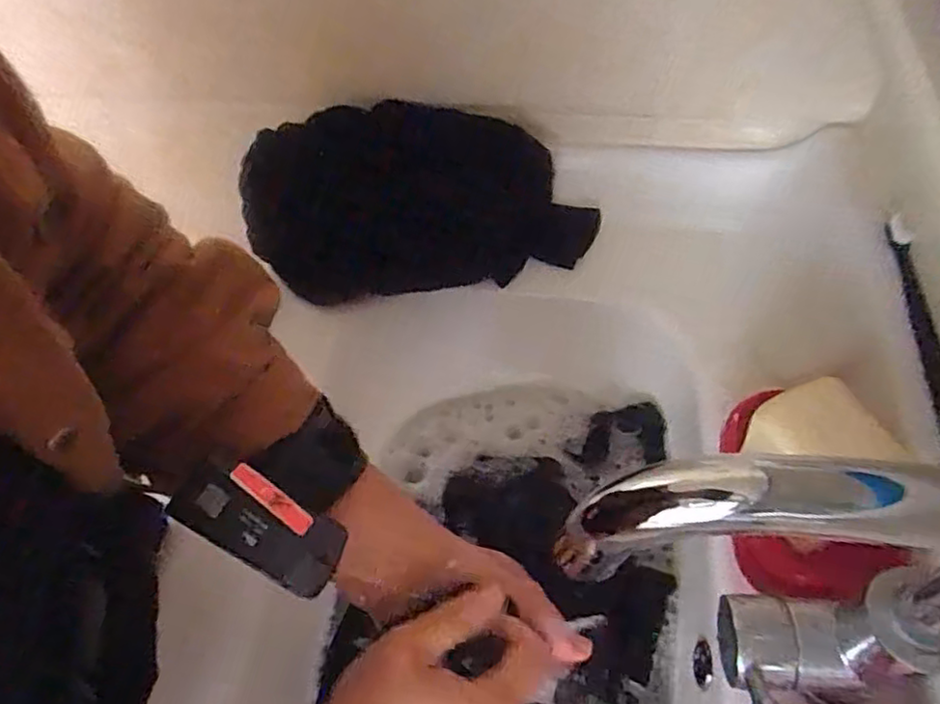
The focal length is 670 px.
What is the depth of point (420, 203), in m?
0.53
